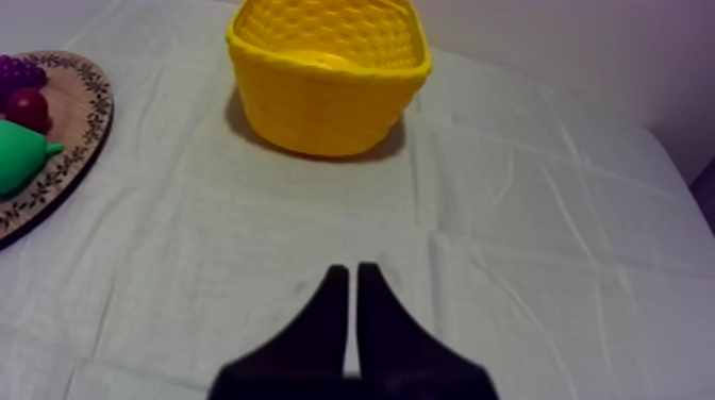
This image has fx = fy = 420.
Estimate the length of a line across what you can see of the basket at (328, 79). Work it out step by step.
True size: about 15.6 cm
Edges: (236, 78), (426, 78)
Size in the image = 426 - 236 = 190 px
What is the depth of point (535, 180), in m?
0.45
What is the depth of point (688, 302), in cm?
38.7
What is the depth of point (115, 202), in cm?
28.6
